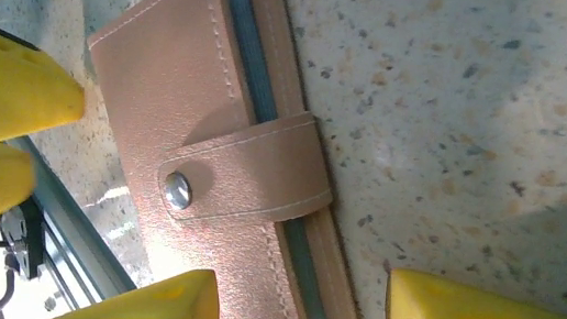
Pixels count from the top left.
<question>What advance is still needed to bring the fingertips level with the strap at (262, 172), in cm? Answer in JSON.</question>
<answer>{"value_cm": 1.3}</answer>
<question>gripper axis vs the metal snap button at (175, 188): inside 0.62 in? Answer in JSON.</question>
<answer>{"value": false}</answer>
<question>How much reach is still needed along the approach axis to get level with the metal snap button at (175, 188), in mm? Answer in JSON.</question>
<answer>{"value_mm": 25}</answer>
